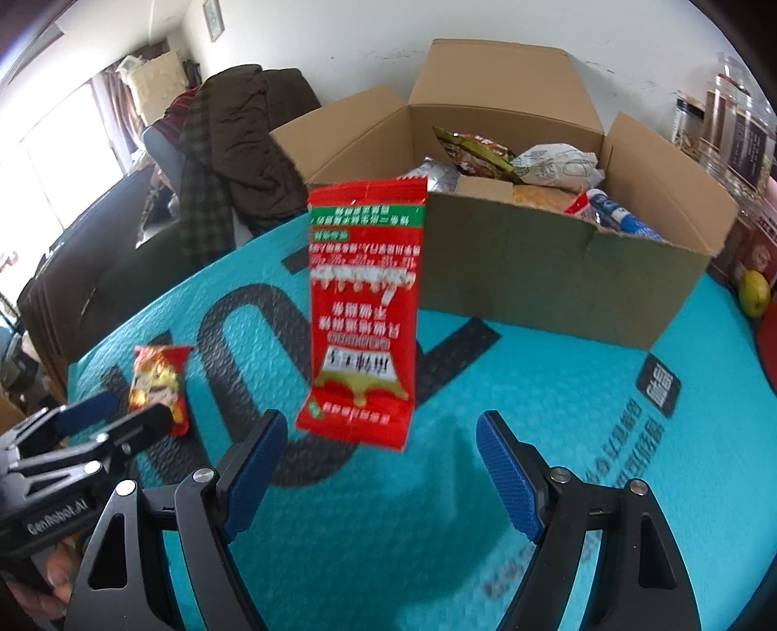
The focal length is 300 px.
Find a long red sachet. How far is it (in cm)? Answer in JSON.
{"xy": [364, 311], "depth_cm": 13.8}
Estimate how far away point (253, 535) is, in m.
0.11
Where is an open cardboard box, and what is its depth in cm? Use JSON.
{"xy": [559, 272], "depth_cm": 12.9}
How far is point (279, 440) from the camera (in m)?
0.11
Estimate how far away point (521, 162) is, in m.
0.22
